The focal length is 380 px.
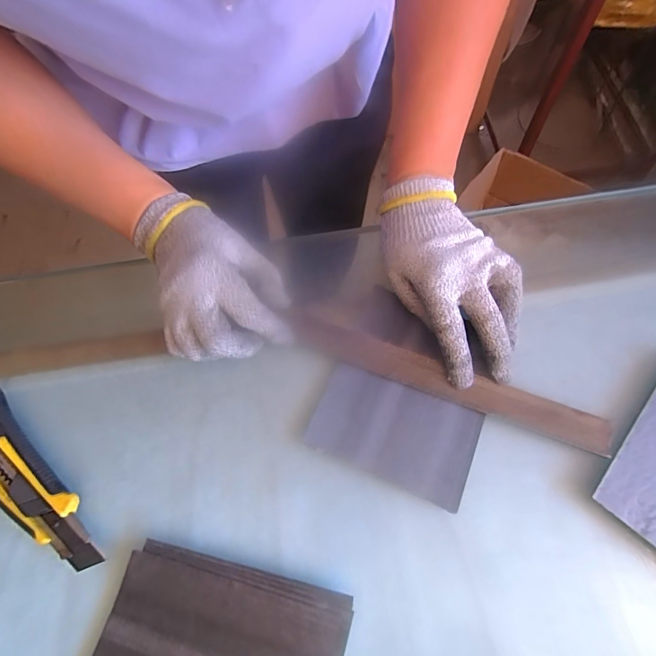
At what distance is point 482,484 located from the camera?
0.27 metres

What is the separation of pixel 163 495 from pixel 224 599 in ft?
0.27

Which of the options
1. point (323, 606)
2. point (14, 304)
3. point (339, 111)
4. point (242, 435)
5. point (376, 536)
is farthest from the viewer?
point (14, 304)

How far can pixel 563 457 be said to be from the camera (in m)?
0.27

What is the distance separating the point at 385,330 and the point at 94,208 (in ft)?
0.82

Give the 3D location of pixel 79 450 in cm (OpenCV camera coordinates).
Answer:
(-18.5, 9.3, 29.8)

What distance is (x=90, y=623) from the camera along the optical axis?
25.8 cm

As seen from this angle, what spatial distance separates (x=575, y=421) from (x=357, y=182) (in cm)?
47.1

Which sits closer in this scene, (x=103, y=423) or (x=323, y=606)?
(x=323, y=606)

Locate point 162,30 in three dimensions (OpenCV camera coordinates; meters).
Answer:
(-0.082, -0.149, 0.205)

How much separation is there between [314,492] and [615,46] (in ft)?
6.49

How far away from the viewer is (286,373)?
0.31 meters

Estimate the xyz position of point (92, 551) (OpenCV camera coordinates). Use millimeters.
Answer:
(-158, 152, 265)

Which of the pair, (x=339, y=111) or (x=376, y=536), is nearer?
(x=376, y=536)

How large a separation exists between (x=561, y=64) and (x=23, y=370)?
50.28 inches

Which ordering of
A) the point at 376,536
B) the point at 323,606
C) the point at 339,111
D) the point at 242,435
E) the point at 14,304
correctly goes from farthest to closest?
the point at 14,304, the point at 339,111, the point at 242,435, the point at 376,536, the point at 323,606

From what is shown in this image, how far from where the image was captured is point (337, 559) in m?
0.26

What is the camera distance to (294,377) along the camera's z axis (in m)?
0.31

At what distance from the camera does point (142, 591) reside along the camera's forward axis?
25.1 centimetres

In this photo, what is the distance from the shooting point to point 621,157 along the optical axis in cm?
133.4

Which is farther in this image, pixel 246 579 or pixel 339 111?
pixel 339 111

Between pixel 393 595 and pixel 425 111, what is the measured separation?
35.4 centimetres

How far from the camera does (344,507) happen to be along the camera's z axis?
0.901 feet
